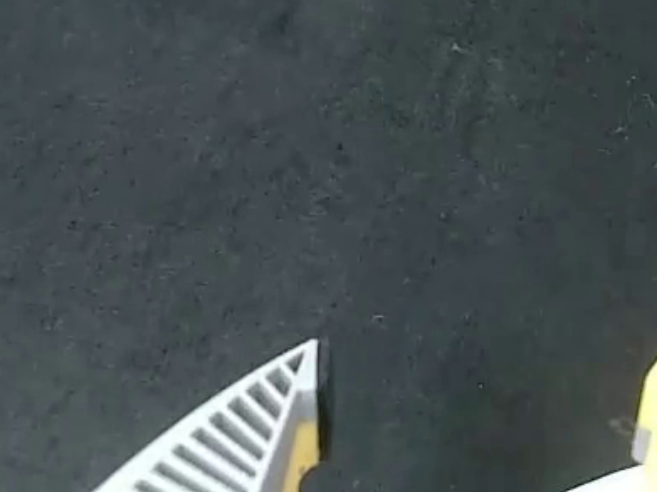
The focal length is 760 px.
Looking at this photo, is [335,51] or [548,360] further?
[335,51]

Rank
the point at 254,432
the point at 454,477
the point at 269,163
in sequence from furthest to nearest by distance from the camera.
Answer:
the point at 269,163
the point at 454,477
the point at 254,432

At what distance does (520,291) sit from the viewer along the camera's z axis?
8.01 inches

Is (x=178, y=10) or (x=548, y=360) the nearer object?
(x=548, y=360)

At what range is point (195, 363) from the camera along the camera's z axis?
0.199 meters

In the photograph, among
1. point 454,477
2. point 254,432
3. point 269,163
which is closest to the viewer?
point 254,432

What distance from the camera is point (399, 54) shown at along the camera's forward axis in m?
0.224

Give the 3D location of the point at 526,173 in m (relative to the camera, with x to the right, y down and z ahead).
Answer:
(0.056, -0.020, 0.213)

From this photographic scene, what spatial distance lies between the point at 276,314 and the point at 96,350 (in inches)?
1.83

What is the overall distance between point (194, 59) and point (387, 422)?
0.116 meters

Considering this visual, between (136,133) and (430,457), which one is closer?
(430,457)

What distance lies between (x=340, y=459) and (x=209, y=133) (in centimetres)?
9.6

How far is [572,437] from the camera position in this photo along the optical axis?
19.3cm

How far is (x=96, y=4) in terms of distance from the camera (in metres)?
0.228

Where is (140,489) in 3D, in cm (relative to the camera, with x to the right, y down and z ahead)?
(-2.3, 3.0, 9.5)

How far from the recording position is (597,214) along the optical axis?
0.209 m

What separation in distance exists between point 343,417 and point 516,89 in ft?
0.347

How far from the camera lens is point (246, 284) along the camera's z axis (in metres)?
0.205

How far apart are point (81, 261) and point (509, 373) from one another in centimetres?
11.7

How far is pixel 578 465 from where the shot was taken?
19.1cm

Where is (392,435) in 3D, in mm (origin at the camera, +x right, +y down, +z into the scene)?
(16, 48, 193)

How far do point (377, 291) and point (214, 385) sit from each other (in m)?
0.049

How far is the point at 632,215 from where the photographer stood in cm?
20.9
